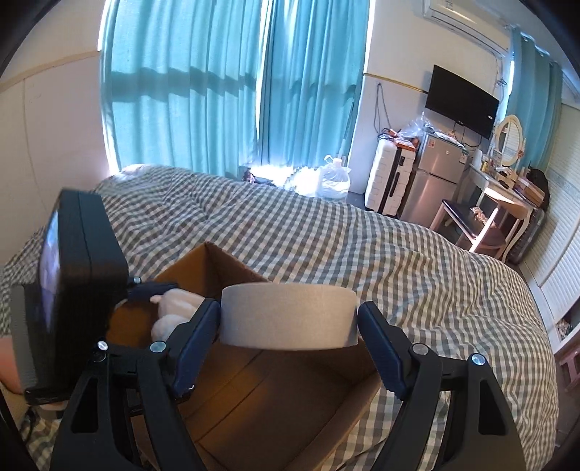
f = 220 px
the toy located at <174, 308> distance to camera: 171 mm.
the spot at <240, 230> behind the spot at <274, 390> (depth): 198 mm.
depth to the spot at <390, 215>: 1739 mm.
the spot at <222, 166> z-depth: 1601 mm.
the spot at <327, 92> camera depth: 1695 mm.
the spot at <272, 397> observed depth: 206 mm.
the spot at <287, 256> distance from viewpoint: 378 mm.
estimated 3D distance, the spot at <274, 390> to the toy located at <174, 308>: 143 mm.
